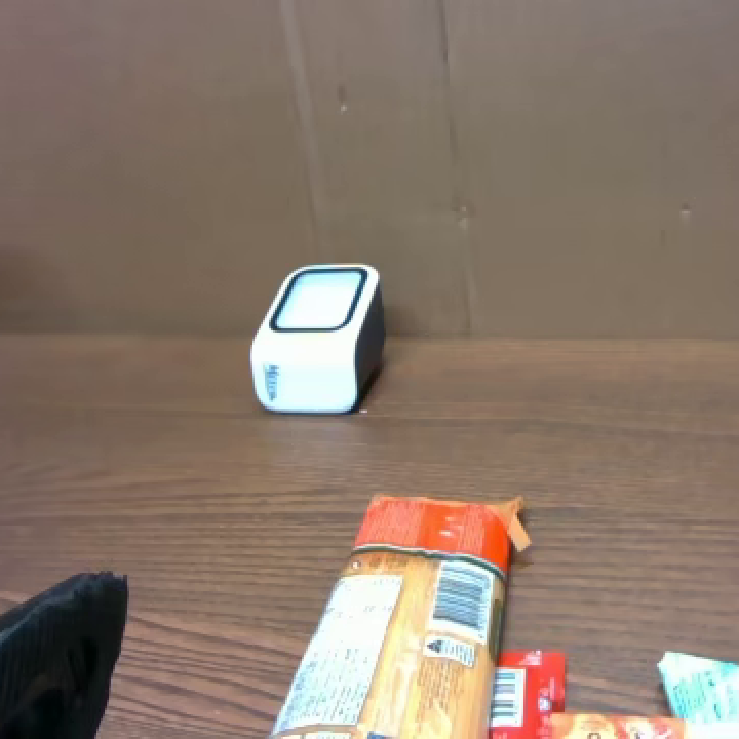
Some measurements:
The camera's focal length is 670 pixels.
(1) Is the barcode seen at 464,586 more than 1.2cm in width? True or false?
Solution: true
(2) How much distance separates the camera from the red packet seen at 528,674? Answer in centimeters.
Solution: 29.2
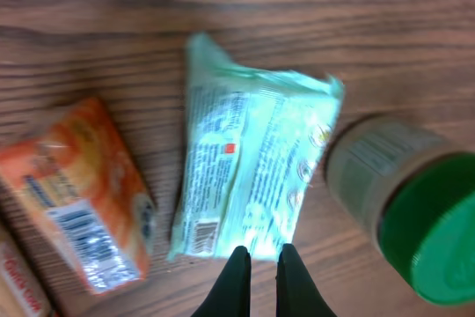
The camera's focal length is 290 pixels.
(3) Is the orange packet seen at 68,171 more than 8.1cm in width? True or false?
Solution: false
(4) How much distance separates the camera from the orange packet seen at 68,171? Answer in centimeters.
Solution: 9.8
